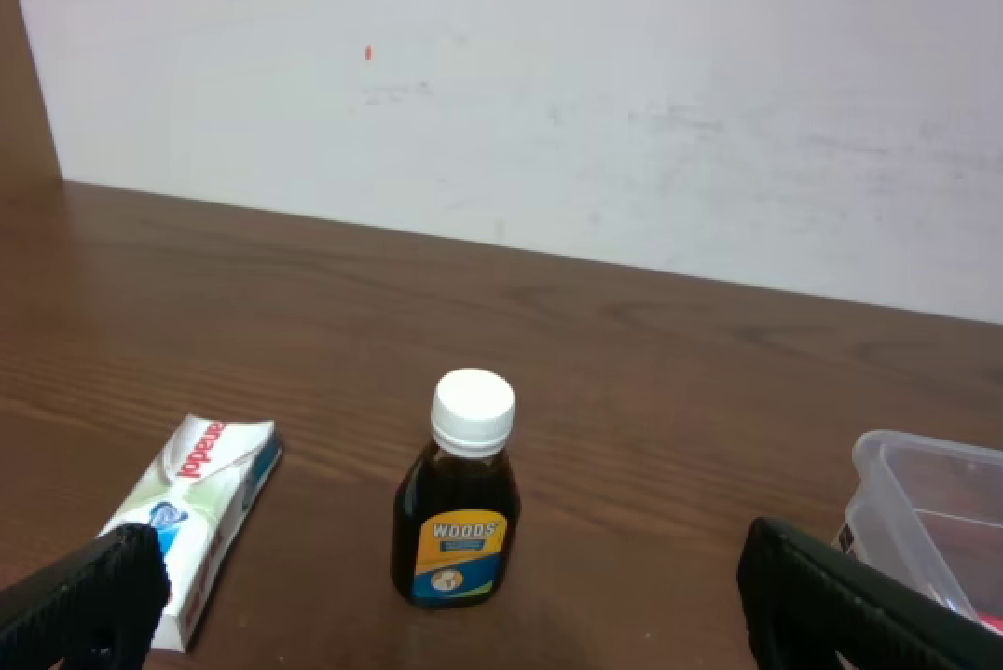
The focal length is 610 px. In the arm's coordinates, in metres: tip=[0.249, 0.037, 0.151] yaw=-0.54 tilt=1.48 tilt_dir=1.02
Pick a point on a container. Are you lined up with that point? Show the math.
Container: at (938, 514)
Going straight down, the gripper lands: below the image
Gap right in the image ≈ 0.220 m
Gap up in the image ≈ 0.112 m
Image right, in the arm's axes = (cos(yaw), sin(yaw)) = (cos(-0.54), sin(-0.54)) = (0.858, -0.514)
Image up, in the arm's axes = (-sin(yaw), cos(yaw)) = (0.514, 0.858)
Move = gap right * image right + gap up * image up = 0.220 * (0.858, -0.514) + 0.112 * (0.514, 0.858) = (0.246, -0.017) m
Target = tip + move = (0.249, 0.037) + (0.246, -0.017) = (0.495, 0.020) m
Length of the move = sqrt(0.246^2 + (-0.017)^2) = 0.247 m
Lined up (within 0.02 m)? 0.247 >= 0.02, so no
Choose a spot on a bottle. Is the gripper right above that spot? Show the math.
Bottle: at (457, 502)
Going straight down, the gripper lands: below the image
Gap right in the image ≈ 0.017 m
Gap up in the image ≈ 0.100 m
Image right, in the arm's axes = (cos(yaw), sin(yaw)) = (cos(-0.54), sin(-0.54)) = (0.858, -0.514)
Image up, in the arm's axes = (-sin(yaw), cos(yaw)) = (0.514, 0.858)
Move = gap right * image right + gap up * image up = 0.017 * (0.858, -0.514) + 0.100 * (0.514, 0.858) = (0.066, 0.077) m
Target = tip + move = (0.249, 0.037) + (0.066, 0.077) = (0.315, 0.114) m
Length of the move = sqrt(0.066^2 + 0.077^2) = 0.101 m
Lined up (within 0.02 m)? 0.101 >= 0.02, so no
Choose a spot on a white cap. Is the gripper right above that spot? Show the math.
White cap: at (474, 392)
Going straight down, the gripper lands: below the image
Gap right in the image ≈ 0.018 m
Gap up in the image ≈ 0.114 m
Image right, in the arm's axes = (cos(yaw), sin(yaw)) = (cos(-0.54), sin(-0.54)) = (0.858, -0.514)
Image up, in the arm's axes = (-sin(yaw), cos(yaw)) = (0.514, 0.858)
Move = gap right * image right + gap up * image up = 0.018 * (0.858, -0.514) + 0.114 * (0.514, 0.858) = (0.074, 0.089) m
Target = tip + move = (0.249, 0.037) + (0.074, 0.089) = (0.323, 0.126) m
Length of the move = sqrt(0.074^2 + 0.089^2) = 0.116 m
Lined up (within 0.02 m)? 0.116 >= 0.02, so no
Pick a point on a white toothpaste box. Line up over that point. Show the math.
White toothpaste box: at (196, 491)
Going straight down, the gripper lands: below the image
Gap right in the image ≈ -0.096 m
Gap up in the image ≈ 0.131 m
Image right, in the arm's axes = (cos(yaw), sin(yaw)) = (cos(-0.54), sin(-0.54)) = (0.858, -0.514)
Image up, in the arm's axes = (-sin(yaw), cos(yaw)) = (0.514, 0.858)
Move = gap right * image right + gap up * image up = -0.096 * (0.858, -0.514) + 0.131 * (0.514, 0.858) = (-0.015, 0.162) m
Target = tip + move = (0.249, 0.037) + (-0.015, 0.162) = (0.234, 0.199) m
Length of the move = sqrt((-0.015)^2 + 0.162^2) = 0.163 m
Lined up before moving (within 0.02 m)? 0.163 >= 0.02, so no
